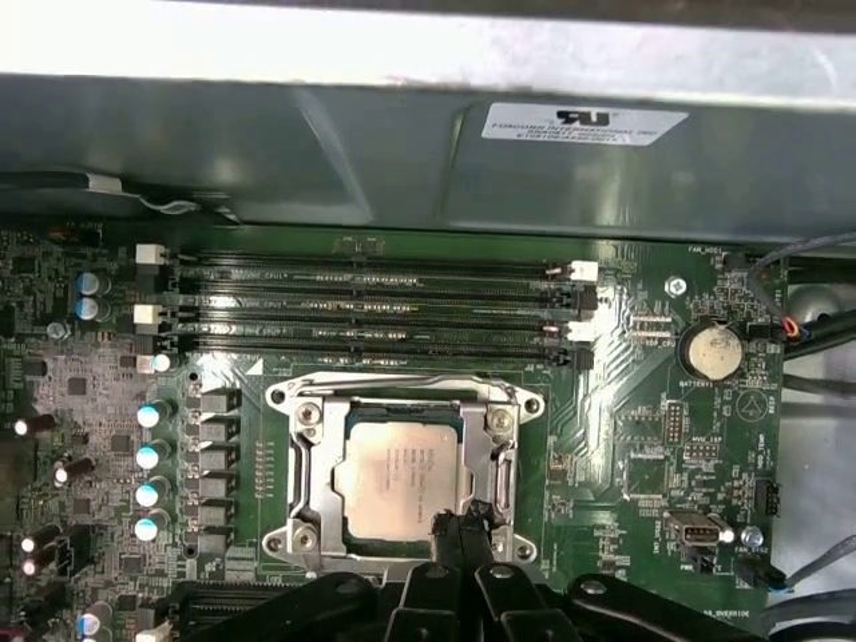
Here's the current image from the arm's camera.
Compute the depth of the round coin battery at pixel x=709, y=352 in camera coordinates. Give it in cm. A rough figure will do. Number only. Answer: 20
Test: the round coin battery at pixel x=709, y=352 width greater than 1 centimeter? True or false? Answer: True.
